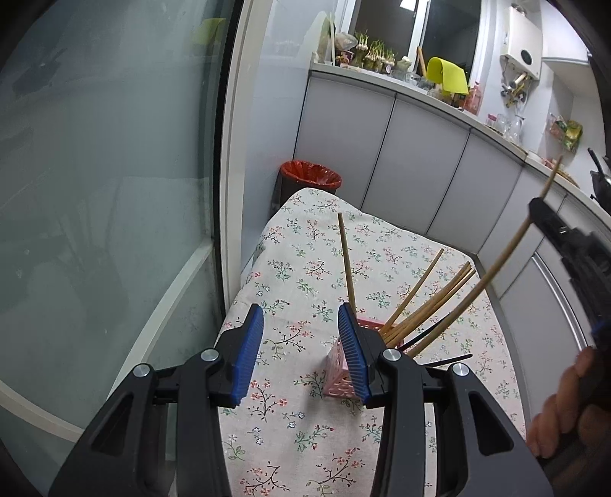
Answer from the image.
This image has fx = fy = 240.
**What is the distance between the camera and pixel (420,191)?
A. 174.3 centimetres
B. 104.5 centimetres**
B.

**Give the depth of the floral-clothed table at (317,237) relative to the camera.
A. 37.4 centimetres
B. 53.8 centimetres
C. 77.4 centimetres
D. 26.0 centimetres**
B.

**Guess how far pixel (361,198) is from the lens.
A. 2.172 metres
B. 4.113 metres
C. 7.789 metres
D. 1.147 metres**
D.

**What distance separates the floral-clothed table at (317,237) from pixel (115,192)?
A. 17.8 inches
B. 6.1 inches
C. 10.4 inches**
A.

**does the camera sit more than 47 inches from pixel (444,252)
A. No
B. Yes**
A.

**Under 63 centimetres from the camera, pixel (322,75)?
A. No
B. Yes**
A.

